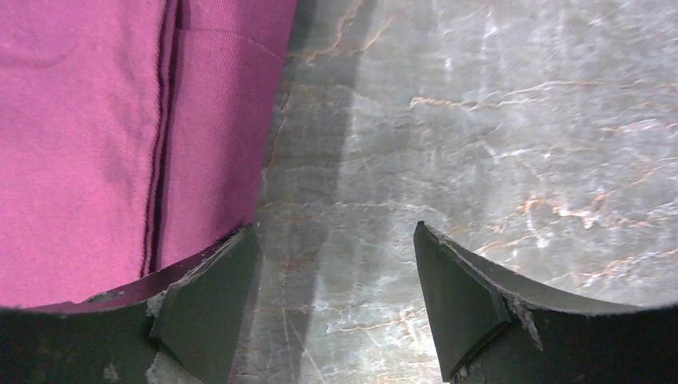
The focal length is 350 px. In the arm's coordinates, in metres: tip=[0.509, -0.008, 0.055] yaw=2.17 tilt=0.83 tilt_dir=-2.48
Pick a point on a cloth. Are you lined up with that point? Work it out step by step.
Cloth: pixel (133, 152)
Where the gripper would land if lowered straight down: (339, 219)
Gap right in the image ≈ -0.109 m
Gap up in the image ≈ 0.036 m
Image right, in the arm's axes = (cos(yaw), sin(yaw)) = (cos(2.17), sin(2.17)) = (-0.564, 0.826)
Image up, in the arm's axes = (-sin(yaw), cos(yaw)) = (-0.826, -0.564)
Move = gap right × image right + gap up × image up = -0.109 × (-0.564, 0.826) + 0.036 × (-0.826, -0.564) = (0.032, -0.110) m
Goal = tip + move = (0.509, -0.008) + (0.032, -0.110) = (0.541, -0.118) m
Distance to move = √(0.032² + (-0.110)²) = 0.115 m
Lined up (within 0.02 m)? 0.115 ≥ 0.02, so no
